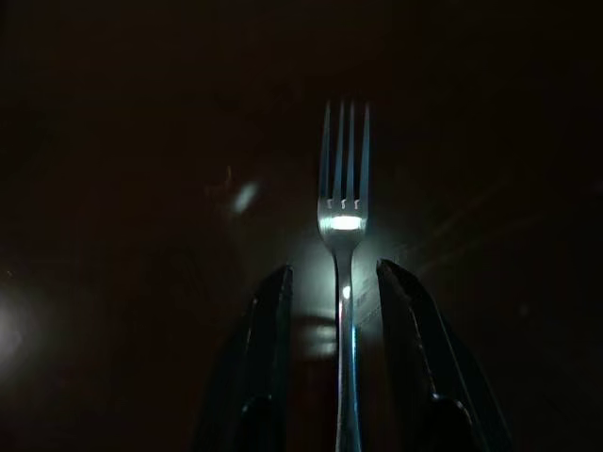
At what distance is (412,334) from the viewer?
0.256ft

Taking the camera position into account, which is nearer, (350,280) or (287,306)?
(287,306)

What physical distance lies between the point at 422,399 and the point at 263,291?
0.042 metres

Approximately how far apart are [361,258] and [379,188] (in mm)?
29

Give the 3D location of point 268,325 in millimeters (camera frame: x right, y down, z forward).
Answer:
(-7, 21, 80)

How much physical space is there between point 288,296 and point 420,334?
0.032 meters

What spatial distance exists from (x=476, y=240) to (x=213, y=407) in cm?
10.9

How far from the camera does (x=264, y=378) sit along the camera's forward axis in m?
0.068

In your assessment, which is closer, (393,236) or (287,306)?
(287,306)

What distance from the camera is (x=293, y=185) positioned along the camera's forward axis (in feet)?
0.495

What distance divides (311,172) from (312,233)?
0.025m

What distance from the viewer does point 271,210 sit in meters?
0.148

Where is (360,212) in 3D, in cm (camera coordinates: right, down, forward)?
(2.0, -0.5, 13.9)

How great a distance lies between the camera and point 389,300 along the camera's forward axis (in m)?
0.095

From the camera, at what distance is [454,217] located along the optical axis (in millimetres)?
142

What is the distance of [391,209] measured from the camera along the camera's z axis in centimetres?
14.4

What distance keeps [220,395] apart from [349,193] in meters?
0.089

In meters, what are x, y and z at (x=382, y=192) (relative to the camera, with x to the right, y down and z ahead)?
(0.030, -0.013, 0.146)

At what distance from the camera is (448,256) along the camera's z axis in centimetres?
13.7

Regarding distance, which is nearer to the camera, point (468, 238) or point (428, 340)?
point (428, 340)

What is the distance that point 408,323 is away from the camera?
81 millimetres
